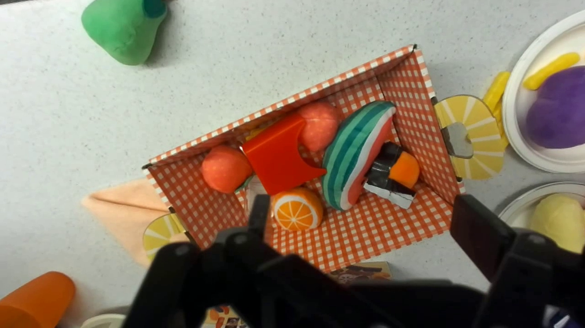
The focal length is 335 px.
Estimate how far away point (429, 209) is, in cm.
34.9
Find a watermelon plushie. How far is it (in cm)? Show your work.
Position in the image: (354, 155)
Edge pixels: (327, 203), (379, 101)
Size in pixels = sqrt((379 - 327)^2 + (203 - 101)^2) = 114 px
Real size: about 12.7 cm
Distance from the camera = focal length * real size / size in pixels = 335 * 12.7 / 114 = 37.3 cm
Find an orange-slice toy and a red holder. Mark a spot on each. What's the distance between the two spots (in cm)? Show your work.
Orange-slice toy: pixel (298, 211), depth: about 38.4 cm
Red holder: pixel (281, 156), depth: about 34.9 cm
Gap across the image: about 6.5 cm
Depth gap = 38.4 - 34.9 = 3.5 cm
Straight-line distance = sqrt(gap across the image^2 + depth gap^2) = sqrt(6.5^2 + 3.5^2) = 7.4 cm
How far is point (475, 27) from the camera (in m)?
0.352
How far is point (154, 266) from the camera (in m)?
0.101
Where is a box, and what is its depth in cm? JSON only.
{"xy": [422, 123], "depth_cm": 31.5}
